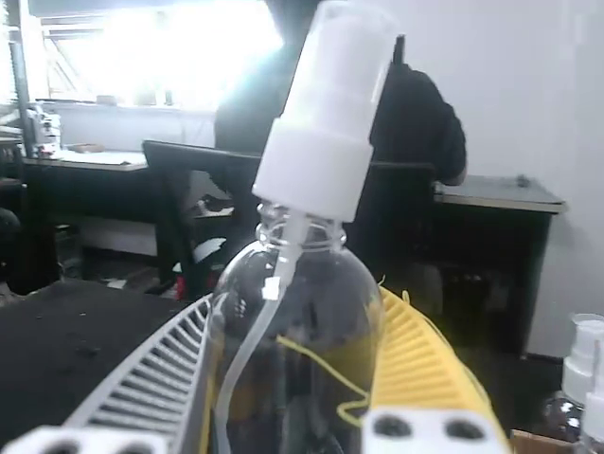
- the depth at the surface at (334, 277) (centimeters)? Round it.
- 10 centimeters
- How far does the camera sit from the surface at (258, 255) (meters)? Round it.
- 0.10 meters
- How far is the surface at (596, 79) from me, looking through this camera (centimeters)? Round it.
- 149 centimeters
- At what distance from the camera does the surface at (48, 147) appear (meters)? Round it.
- 2.36 meters
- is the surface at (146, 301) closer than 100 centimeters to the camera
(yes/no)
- yes
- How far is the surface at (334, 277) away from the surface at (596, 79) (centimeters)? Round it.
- 179 centimeters
